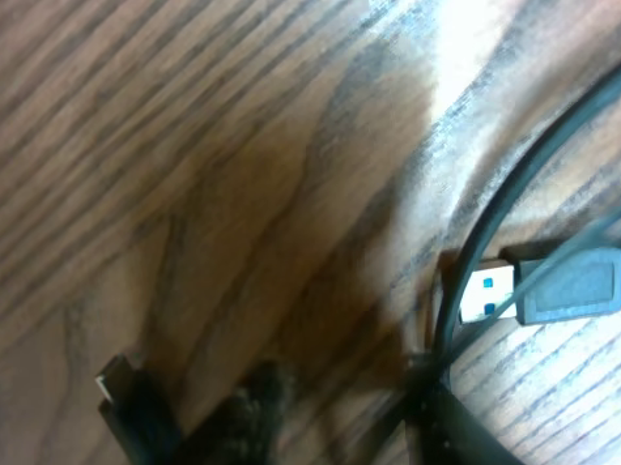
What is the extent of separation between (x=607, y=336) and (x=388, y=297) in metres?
0.054

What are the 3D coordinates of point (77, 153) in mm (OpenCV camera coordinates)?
(-47, -16, 91)

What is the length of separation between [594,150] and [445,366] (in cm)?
5.9

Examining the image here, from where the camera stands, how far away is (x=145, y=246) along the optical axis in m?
0.096

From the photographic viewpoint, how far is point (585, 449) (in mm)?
104

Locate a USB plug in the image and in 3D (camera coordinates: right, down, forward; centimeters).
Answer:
(557, 288), at (5.3, 1.2, 8.7)

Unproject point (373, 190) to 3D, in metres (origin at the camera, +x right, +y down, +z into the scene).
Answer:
(0.013, -0.009, 0.089)

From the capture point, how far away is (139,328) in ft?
0.333

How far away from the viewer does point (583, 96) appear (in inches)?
3.18

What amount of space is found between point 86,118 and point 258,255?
4.4 cm

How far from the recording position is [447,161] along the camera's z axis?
0.086 metres

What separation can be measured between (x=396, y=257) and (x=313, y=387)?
3.8 centimetres

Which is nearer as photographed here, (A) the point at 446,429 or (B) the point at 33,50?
(A) the point at 446,429

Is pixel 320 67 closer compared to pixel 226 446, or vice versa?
pixel 226 446

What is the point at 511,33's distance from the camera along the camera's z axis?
0.079 meters

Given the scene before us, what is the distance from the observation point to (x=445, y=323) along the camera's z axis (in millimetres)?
94

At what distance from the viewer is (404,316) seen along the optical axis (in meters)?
0.096
